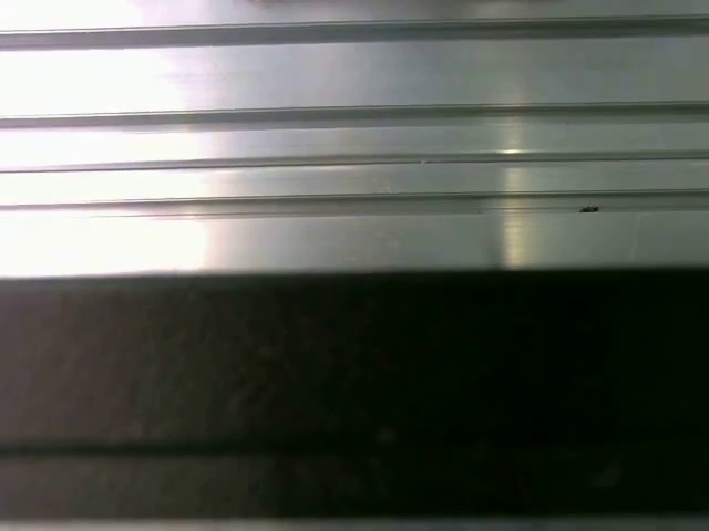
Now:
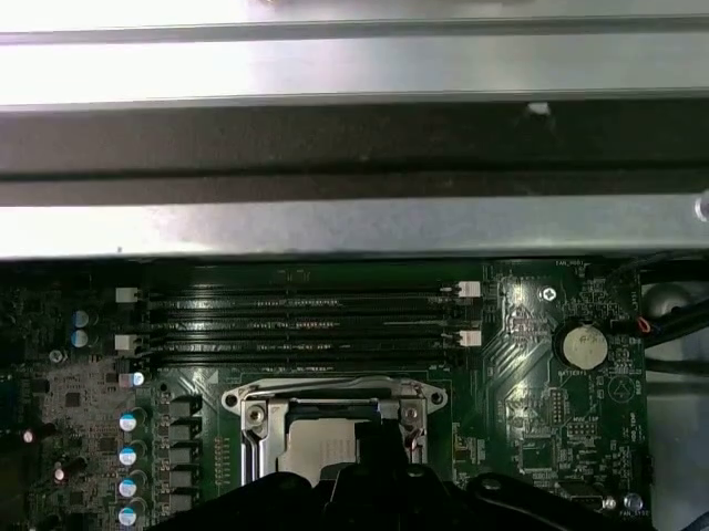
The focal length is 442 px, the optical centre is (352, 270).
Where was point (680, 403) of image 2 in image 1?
out of view
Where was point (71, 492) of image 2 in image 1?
out of view
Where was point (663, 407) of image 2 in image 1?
out of view
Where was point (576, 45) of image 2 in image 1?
[615, 50]
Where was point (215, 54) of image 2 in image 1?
[191, 61]
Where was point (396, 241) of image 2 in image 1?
out of view
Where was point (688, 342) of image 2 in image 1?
out of view
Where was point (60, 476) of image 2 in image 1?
out of view
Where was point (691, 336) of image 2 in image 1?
out of view
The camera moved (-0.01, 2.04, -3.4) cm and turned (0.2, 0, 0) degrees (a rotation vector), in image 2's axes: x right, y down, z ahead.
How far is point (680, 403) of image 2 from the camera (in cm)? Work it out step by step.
Match in image 1: out of view, so can't triangulate
Depth ≈ 21.2 cm
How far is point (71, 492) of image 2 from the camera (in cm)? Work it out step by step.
Match in image 1: out of view, so can't triangulate
Depth ≈ 20.0 cm
